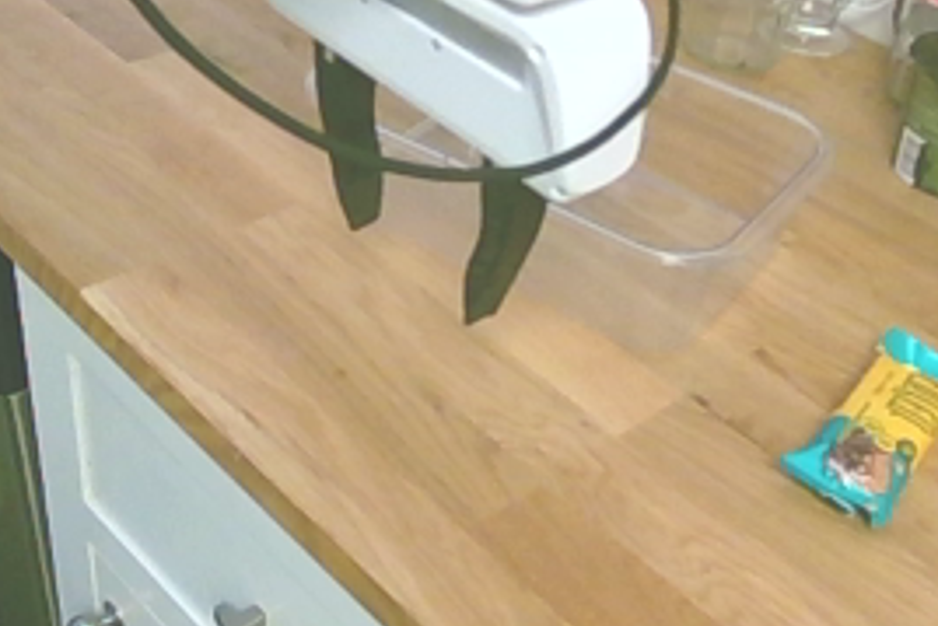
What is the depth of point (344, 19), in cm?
56.2
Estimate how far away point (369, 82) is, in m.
0.597
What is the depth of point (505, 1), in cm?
46.7
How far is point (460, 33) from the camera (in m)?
0.511
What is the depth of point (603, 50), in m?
0.471
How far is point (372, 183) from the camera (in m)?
0.634
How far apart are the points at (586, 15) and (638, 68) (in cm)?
3.2
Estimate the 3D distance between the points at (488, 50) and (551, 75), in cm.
4.3
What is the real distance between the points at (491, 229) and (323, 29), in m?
0.114
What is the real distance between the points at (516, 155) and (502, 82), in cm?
2.8
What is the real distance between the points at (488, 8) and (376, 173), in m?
0.171
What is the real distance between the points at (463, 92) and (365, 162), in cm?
11.4
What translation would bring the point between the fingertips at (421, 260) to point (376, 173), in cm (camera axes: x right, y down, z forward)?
-2.1, -4.1, 0.9
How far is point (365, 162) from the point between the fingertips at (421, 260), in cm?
5.1
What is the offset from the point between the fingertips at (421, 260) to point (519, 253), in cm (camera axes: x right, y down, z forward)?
4.3, -0.2, -4.7
